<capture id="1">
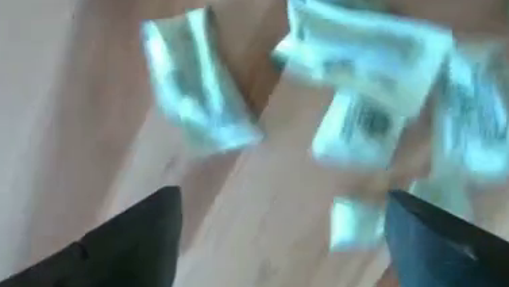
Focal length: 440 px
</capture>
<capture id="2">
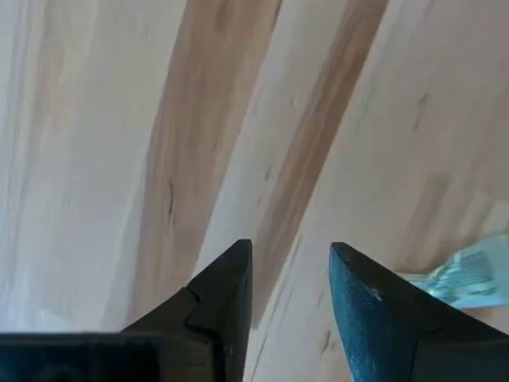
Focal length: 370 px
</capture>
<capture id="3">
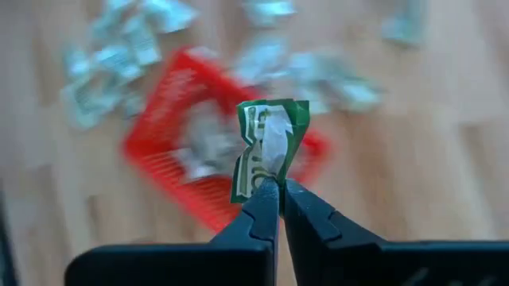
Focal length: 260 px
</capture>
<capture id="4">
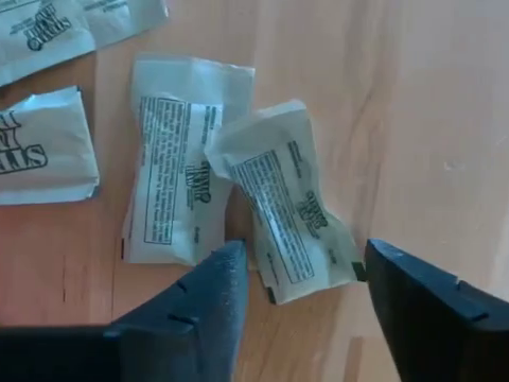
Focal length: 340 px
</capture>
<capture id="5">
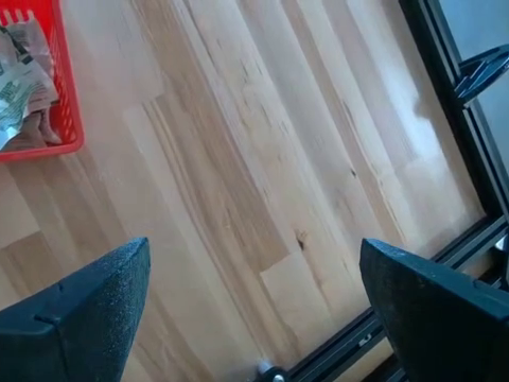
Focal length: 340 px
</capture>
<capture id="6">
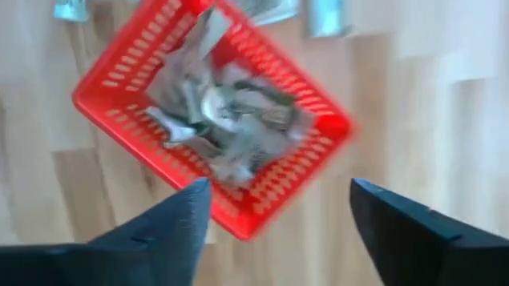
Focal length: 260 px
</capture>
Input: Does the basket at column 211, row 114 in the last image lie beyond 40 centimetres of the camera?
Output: No
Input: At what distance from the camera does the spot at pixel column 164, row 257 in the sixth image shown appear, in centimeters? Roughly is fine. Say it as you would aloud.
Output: Seven centimetres
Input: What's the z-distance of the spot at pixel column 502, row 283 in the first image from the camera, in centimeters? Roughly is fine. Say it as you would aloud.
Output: Seven centimetres
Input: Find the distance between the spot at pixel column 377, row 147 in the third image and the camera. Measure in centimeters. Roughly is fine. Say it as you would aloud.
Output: Twenty-three centimetres
